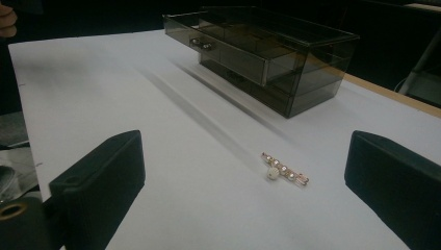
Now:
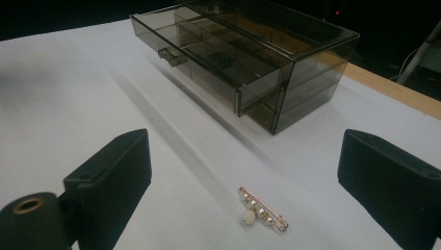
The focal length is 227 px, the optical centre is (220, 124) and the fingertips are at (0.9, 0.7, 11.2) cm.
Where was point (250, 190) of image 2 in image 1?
[271, 155]
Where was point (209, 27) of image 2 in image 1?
[230, 30]
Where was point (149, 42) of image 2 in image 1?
[179, 38]
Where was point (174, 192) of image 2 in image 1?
[203, 154]
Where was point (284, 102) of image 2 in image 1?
[298, 86]
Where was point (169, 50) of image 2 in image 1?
[200, 40]
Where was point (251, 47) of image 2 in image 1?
[269, 42]
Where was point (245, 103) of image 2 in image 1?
[270, 78]
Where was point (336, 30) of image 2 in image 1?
[339, 34]
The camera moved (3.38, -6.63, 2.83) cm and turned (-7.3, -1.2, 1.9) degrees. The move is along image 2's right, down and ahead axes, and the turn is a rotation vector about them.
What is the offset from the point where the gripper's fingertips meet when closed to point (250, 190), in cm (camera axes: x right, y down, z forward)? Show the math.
Same point in image 1: (271, 155)
Lens distortion: small
Without the rotation = (271, 155) rotated by (7.3, 1.2, -1.9) degrees = (276, 124)
Shift in y = 124 − 190 = -66 px
Pixels from centre = 124 − 124 = 0 px
Depth = (focal length × move down − pixels from centre × move ahead) / shift = (227 × (-6.63) − 0 × 2.83) / (-66) = (-1505.01 − 0) / (-66) = -1505.01 / (-66) = 22.8 cm
Right of the camera = (x − centre x) × depth / focal length = (250 − 220) × 22.8 / 227 = 3.0 cm
Down from the camera = (y − centre y) × depth / focal length = (190 − 124) × 22.8 / 227 = 6.6 cm
From the fingertips = (right, down, depth) − fingertips = (3.0, 6.6, 22.8) − (0.9, 0.7, 11.2) = (2.1, 5.9, 11.6) cm
Would the fingertips close on that exact spot? no
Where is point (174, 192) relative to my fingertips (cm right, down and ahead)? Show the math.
Same point in image 1: (203, 154)
Lens distortion: small
Without the rotation = (203, 154) rotated by (7.3, 1.2, -1.9) degrees = (208, 125)
Shift in y = 125 − 192 = -67 px
Pixels from centre = 125 − 124 = 1 px
Depth = (focal length × move down − pixels from centre × move ahead) / shift = (227 × (-6.63) − 1 × 2.83) / (-67) = (-1505.01 − 2.83) / (-67) = -1507.84 / (-67) = 22.5 cm
Right of the camera = (x − centre x) × depth / focal length = (174 − 220) × 22.5 / 227 = -4.6 cm
Down from the camera = (y − centre y) × depth / focal length = (192 − 124) × 22.5 / 227 = 6.7 cm
From the fingertips = (right, down, depth) − fingertips = (-4.6, 6.7, 22.5) − (0.9, 0.7, 11.2) = (-5.5, 6.0, 11.3) cm
Would the fingertips close on that exact spot? no
